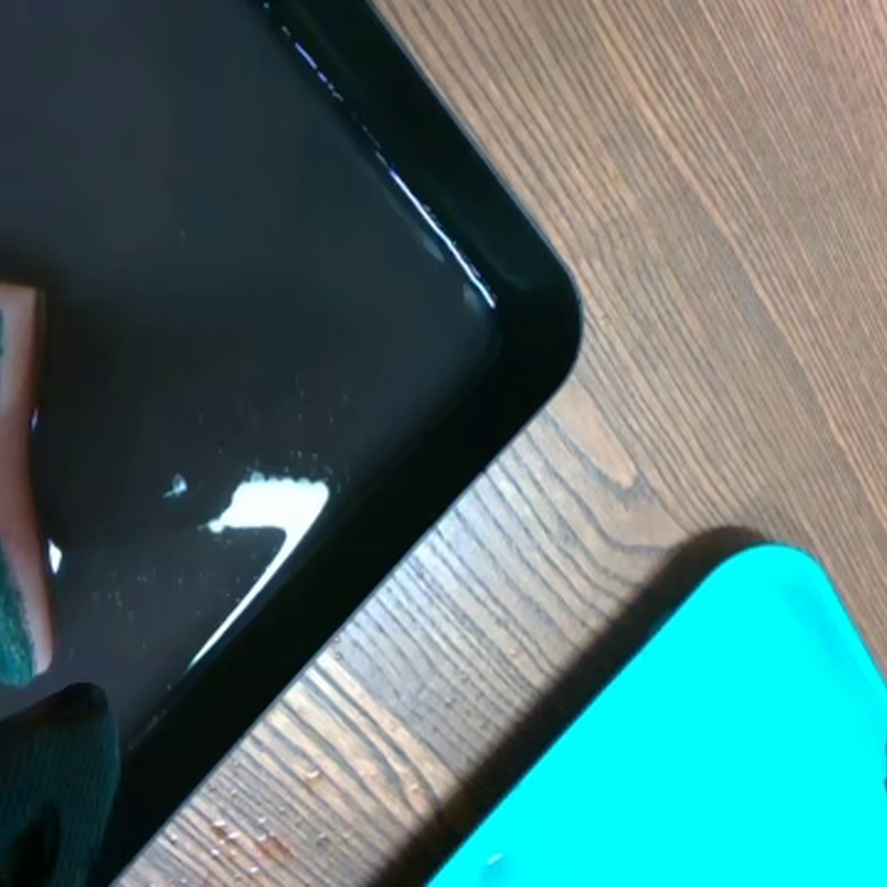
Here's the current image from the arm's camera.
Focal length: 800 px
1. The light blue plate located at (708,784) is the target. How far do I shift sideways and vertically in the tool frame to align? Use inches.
right: 3.4 inches; down: 8.0 inches
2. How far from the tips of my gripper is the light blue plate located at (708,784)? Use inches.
10.9 inches
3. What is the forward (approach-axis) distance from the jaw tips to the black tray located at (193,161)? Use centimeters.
15.0 centimeters
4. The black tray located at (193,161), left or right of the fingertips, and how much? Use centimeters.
left: 8.1 centimeters
